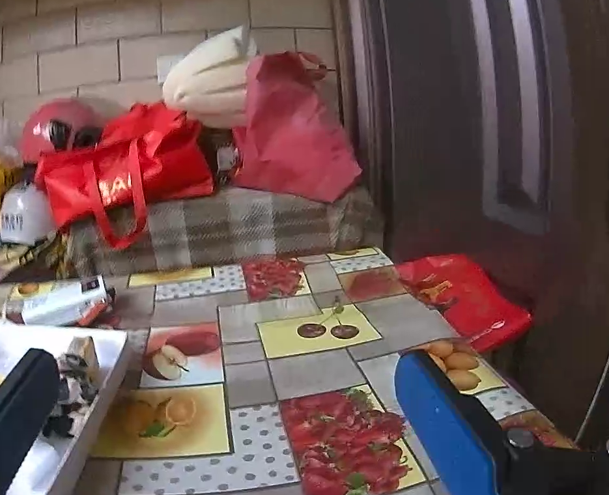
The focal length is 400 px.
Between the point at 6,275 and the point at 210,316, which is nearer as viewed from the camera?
the point at 210,316

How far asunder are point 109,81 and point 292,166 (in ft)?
2.17

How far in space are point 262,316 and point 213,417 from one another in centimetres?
23.1

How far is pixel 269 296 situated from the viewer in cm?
66.0

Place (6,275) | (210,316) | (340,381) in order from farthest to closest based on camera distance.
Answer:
(6,275) → (210,316) → (340,381)

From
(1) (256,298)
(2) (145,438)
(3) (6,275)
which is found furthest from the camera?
(3) (6,275)

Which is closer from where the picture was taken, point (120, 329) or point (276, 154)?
point (120, 329)

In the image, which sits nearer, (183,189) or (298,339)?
(298,339)

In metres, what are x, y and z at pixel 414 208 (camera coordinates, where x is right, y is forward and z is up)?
(0.266, 0.936, 0.091)

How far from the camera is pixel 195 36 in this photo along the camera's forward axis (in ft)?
3.46

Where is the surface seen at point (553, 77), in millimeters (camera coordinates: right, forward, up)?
(462, 570, 287)

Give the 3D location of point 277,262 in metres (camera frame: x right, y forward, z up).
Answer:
(-0.051, 0.749, -0.028)

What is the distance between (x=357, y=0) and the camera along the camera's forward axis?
34.70 inches

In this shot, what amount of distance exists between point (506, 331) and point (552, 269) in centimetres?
14.5

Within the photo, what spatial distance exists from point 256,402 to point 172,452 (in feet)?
0.36

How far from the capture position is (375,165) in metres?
0.97

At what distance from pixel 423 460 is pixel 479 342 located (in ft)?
1.43

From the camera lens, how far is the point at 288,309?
0.62 meters

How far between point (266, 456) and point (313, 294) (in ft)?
1.16

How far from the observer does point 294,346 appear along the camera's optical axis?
1.715ft

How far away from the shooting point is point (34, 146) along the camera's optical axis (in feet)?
2.76

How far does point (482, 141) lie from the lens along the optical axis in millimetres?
819

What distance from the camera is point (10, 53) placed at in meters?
0.91
